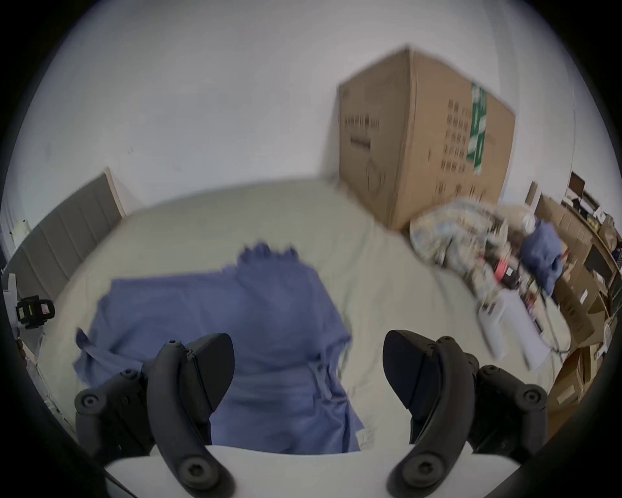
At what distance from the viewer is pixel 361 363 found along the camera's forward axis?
232 millimetres

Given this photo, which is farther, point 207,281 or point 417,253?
point 417,253

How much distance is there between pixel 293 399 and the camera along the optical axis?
0.633 ft

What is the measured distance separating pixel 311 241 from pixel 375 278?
7.45 inches

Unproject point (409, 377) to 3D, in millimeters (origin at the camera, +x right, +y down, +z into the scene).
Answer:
(43, 56, 61)

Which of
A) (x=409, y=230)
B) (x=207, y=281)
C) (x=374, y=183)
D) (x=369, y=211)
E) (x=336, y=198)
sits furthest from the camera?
(x=336, y=198)

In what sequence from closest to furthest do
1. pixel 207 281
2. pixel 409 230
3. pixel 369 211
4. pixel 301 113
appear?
1. pixel 207 281
2. pixel 409 230
3. pixel 369 211
4. pixel 301 113

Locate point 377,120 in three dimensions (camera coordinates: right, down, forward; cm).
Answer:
(19.9, -38.8, 44.2)

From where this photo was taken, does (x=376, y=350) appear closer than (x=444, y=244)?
Yes

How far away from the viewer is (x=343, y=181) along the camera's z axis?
2.859ft

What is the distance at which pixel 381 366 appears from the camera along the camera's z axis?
22.5cm

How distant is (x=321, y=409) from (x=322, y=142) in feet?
3.40

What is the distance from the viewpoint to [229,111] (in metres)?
0.69

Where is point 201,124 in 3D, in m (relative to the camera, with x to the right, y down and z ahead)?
(-0.568, -0.645, 0.699)

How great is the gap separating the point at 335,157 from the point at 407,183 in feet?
2.06

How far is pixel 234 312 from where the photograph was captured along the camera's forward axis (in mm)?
304

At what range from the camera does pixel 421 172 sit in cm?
39.2

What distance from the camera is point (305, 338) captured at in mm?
265

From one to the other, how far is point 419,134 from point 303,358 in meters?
0.52

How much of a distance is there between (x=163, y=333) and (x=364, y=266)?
0.44 m

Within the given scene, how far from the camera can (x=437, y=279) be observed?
0.34 metres

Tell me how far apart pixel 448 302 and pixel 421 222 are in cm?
23.0

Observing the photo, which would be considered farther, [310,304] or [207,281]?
[207,281]
